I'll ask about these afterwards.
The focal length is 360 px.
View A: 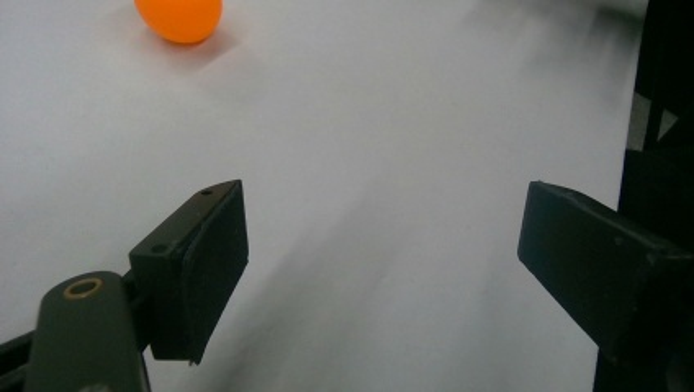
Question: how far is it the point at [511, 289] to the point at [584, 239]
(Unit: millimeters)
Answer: That's roughly 82 mm.

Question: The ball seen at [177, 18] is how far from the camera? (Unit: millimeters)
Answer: It's about 165 mm away.

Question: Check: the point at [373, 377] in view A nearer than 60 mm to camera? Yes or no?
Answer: No.

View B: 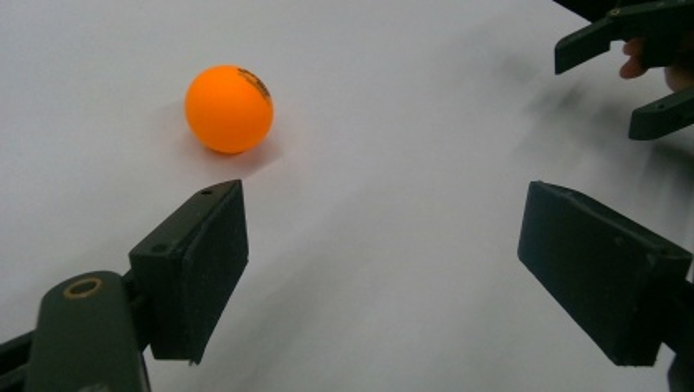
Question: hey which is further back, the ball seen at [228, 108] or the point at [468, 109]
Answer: The more distant is the point at [468, 109].

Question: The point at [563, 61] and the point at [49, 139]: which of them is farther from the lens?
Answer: The point at [563, 61] is farther.

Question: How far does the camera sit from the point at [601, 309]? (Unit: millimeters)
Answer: Depth: 76 mm.

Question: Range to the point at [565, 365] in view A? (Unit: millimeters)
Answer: Roughly 141 mm from the viewpoint.

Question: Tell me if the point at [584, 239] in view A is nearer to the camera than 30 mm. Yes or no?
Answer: No.

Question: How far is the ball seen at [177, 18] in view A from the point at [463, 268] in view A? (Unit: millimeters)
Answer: Somewhere around 174 mm.

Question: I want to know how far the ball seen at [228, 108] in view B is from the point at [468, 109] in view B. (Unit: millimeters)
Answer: Best guess: 172 mm.

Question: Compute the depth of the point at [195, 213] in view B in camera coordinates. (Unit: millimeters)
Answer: Its depth is about 80 mm.

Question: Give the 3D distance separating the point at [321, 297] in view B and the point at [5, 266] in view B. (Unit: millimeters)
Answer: Somewhere around 116 mm.

